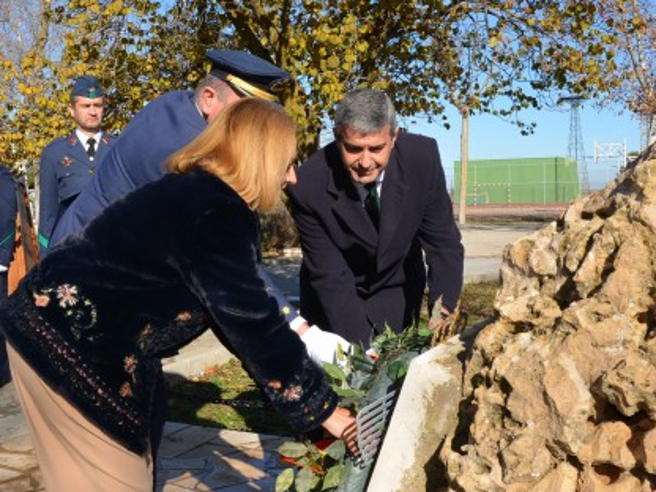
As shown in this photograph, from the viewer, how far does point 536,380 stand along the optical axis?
258 cm

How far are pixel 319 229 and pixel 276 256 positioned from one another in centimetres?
1514

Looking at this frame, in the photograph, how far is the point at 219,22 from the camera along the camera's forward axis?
12.6 metres

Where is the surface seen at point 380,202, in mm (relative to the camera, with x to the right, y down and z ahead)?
(232, -190, 4261)

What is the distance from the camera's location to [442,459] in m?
2.81

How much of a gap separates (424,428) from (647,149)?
108cm

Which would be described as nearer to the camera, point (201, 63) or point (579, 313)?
point (579, 313)

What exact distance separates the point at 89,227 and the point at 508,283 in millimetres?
1266

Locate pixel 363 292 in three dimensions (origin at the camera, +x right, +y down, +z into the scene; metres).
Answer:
(0.16, 0.22, 4.45)

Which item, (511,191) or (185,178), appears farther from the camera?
(511,191)

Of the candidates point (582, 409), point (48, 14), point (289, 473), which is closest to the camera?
point (582, 409)

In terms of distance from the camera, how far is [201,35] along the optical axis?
12.5m

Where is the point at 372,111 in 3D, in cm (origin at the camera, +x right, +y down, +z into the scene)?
(18, -53, 387)

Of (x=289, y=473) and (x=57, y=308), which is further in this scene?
(x=289, y=473)

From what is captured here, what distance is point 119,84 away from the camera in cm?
1218

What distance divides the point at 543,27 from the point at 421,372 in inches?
383

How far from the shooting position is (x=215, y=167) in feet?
9.03

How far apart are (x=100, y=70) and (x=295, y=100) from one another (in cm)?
245

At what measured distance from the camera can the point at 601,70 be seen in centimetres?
1251

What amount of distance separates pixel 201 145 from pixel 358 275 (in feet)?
5.87

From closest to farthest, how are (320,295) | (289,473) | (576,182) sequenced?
(289,473) < (320,295) < (576,182)

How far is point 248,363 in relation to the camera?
8.80 ft

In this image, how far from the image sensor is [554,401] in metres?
2.53
